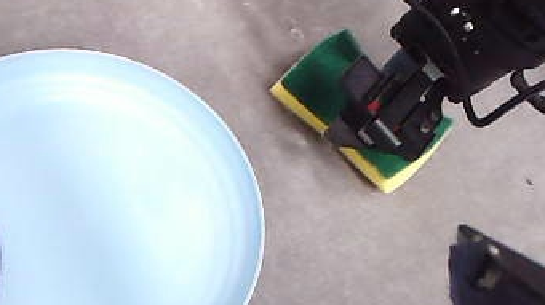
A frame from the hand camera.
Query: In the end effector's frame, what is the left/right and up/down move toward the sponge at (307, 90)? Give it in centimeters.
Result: 5.3 cm to the right, 8.4 cm down.
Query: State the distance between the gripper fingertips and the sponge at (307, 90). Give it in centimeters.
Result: 34.7 cm.
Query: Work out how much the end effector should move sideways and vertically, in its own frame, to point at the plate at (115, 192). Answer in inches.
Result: 2.4 in to the left, 4.6 in down.
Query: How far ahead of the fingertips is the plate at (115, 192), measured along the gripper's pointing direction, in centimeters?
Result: 24.9 cm.
